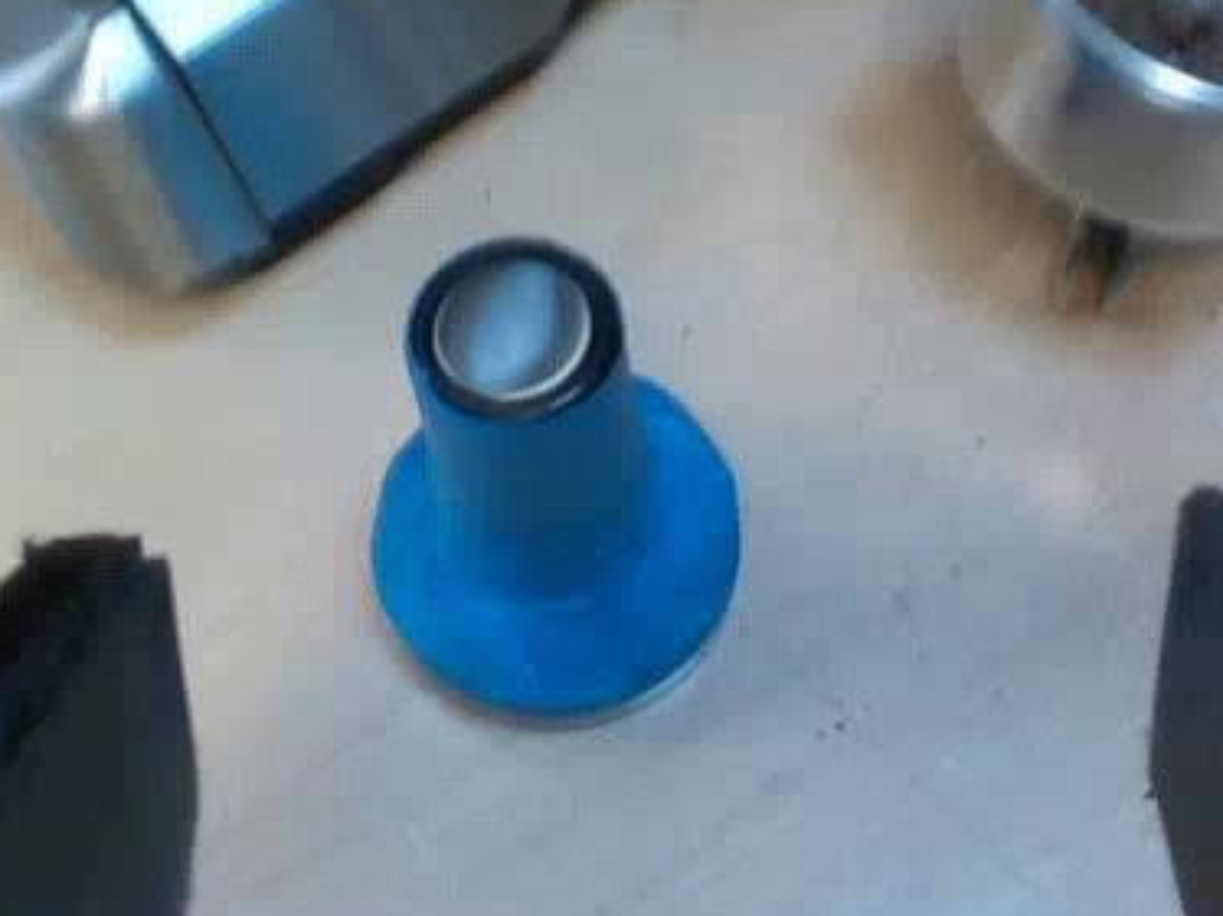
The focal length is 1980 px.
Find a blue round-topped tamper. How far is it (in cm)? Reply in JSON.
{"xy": [554, 544], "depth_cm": 24.2}
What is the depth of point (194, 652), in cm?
27.5
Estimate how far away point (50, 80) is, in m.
0.263
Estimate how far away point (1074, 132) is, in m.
0.254
